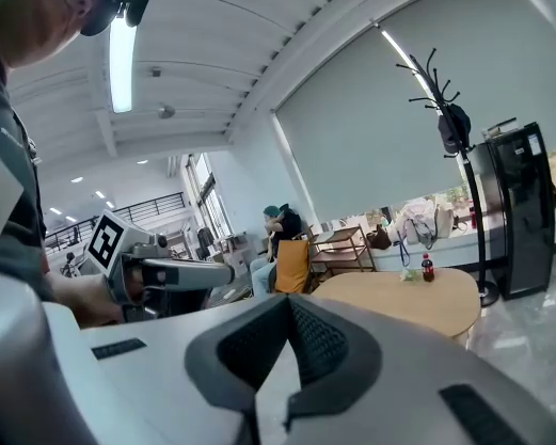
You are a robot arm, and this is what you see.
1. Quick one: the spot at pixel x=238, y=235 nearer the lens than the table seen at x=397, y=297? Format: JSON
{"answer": false}
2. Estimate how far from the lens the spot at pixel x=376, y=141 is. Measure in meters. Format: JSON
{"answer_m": 1.33}
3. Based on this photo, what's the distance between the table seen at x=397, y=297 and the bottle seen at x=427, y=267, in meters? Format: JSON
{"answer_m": 0.22}
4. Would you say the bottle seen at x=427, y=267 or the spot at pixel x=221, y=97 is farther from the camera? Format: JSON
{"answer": "spot at pixel x=221, y=97"}
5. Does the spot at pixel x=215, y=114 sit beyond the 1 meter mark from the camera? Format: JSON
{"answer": true}
